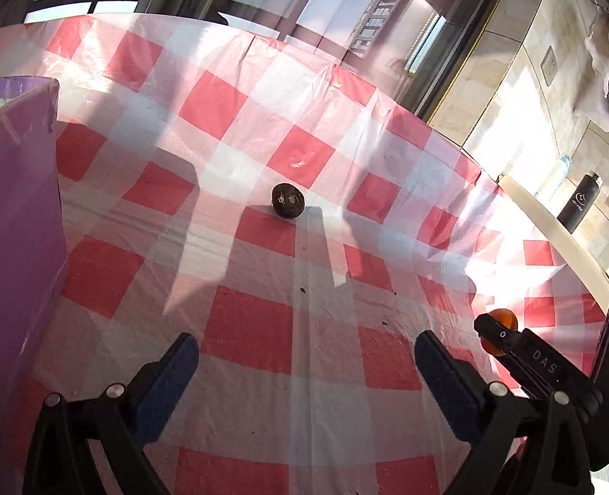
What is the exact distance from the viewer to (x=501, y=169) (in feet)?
1.65

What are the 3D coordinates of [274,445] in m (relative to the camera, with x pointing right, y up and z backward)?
(-0.016, -0.100, -0.106)

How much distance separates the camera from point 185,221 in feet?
0.68

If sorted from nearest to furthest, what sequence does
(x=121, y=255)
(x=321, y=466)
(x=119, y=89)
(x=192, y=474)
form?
(x=192, y=474)
(x=321, y=466)
(x=121, y=255)
(x=119, y=89)

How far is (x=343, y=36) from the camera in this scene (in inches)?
62.97

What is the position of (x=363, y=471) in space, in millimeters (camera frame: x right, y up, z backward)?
(34, -127, -108)

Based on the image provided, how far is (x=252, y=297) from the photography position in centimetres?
17.9

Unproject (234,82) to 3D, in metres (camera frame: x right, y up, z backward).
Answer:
(-0.068, 0.160, -0.214)

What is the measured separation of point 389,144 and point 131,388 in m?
0.31

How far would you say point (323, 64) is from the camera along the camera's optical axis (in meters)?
0.22

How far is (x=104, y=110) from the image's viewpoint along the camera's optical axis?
185 mm

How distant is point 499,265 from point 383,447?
0.36 m

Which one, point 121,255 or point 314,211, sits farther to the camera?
point 314,211

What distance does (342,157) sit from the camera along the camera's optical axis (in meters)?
0.28

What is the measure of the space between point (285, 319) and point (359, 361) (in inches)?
2.43

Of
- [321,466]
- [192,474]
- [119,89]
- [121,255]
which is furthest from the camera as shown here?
[119,89]

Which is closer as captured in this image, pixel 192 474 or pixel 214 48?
pixel 192 474

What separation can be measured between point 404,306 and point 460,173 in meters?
0.20

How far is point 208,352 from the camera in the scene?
0.436 ft

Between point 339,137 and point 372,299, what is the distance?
0.17m

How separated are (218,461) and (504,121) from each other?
0.67 m

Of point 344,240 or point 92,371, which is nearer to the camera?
point 92,371

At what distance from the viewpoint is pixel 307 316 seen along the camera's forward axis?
187mm
